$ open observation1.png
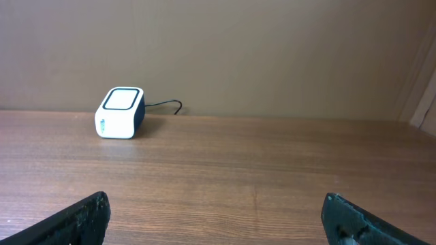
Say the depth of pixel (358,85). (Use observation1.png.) Maybe 60.3 centimetres.
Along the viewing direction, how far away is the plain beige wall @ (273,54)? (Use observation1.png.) Around 57.5 centimetres.
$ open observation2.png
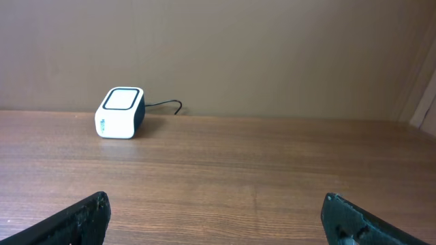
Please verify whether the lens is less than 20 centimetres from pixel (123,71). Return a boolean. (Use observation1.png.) false
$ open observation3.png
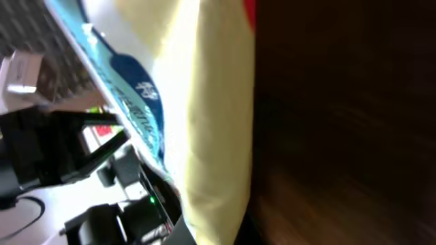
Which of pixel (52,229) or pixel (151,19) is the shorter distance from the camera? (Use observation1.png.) Should be pixel (52,229).
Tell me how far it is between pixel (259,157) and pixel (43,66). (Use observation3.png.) 23.9 centimetres or so.
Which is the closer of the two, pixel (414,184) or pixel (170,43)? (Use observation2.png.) That's pixel (414,184).
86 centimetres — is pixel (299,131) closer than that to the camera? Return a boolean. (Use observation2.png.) true
